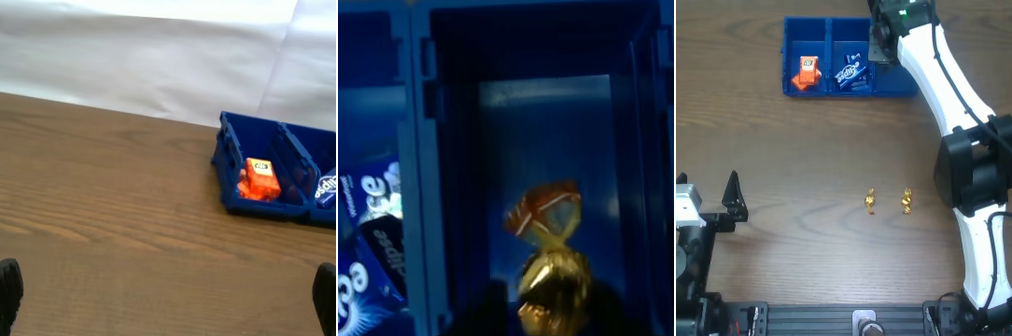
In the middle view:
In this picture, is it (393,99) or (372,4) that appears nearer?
(372,4)

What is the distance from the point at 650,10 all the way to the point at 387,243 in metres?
0.148

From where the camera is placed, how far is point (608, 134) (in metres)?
0.197

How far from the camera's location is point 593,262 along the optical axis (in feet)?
0.635

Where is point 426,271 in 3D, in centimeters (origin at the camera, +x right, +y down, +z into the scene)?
(-2.8, 3.7, 12.6)

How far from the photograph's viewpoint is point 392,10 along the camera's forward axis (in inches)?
5.17

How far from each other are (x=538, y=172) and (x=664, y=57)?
0.326 ft

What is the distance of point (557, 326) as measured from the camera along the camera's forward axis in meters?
0.077

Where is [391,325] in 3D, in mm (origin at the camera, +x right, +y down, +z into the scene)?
(-61, 85, 189)

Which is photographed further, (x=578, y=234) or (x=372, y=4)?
(x=578, y=234)

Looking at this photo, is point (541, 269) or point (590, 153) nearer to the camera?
point (541, 269)

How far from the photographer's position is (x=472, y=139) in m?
0.181

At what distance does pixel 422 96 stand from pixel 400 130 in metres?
0.014

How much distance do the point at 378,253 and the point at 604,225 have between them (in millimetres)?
120

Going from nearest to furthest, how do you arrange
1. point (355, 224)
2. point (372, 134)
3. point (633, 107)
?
point (633, 107), point (355, 224), point (372, 134)

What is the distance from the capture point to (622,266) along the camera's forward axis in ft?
0.628

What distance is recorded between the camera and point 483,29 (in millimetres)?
143

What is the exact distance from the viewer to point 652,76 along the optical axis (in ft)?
0.433

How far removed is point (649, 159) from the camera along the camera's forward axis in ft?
0.463

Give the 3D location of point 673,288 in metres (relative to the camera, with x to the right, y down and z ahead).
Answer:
(0.065, 0.047, 0.123)

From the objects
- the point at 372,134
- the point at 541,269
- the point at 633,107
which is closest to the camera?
the point at 541,269

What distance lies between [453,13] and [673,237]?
118 mm

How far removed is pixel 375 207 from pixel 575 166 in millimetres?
109
